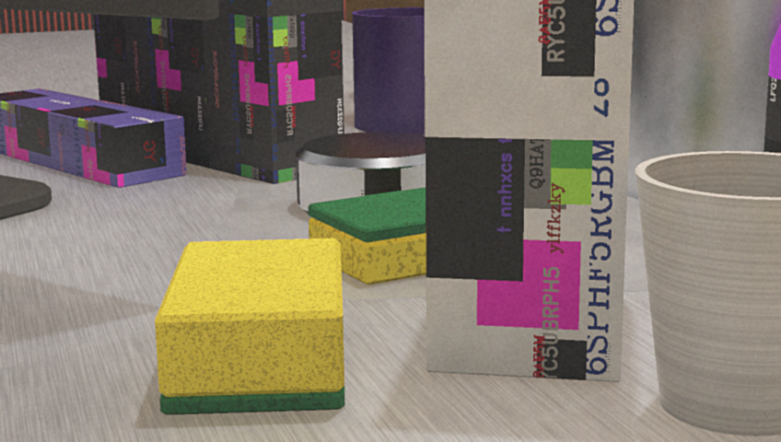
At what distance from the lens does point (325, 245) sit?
1.581 ft

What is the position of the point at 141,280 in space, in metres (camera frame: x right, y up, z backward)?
(-0.111, -0.027, -0.558)

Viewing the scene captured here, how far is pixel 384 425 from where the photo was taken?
0.40 metres

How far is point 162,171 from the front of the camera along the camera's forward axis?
0.76 meters

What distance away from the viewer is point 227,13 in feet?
2.44

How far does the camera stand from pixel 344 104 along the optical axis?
3.389 ft

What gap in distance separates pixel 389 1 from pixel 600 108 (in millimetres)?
4410

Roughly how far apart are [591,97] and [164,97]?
1.500 feet

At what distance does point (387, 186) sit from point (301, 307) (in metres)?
0.23

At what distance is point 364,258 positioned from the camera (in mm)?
541

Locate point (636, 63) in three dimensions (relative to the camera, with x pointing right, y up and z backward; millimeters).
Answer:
(133, 85, -677)

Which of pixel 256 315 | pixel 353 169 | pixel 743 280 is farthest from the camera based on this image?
pixel 353 169

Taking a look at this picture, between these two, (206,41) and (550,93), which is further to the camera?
(206,41)

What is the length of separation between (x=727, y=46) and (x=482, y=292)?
0.27m

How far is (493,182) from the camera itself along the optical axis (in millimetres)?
422

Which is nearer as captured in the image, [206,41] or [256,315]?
[256,315]

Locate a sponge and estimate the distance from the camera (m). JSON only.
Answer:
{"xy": [252, 328], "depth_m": 0.403}

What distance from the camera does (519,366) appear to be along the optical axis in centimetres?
43.7
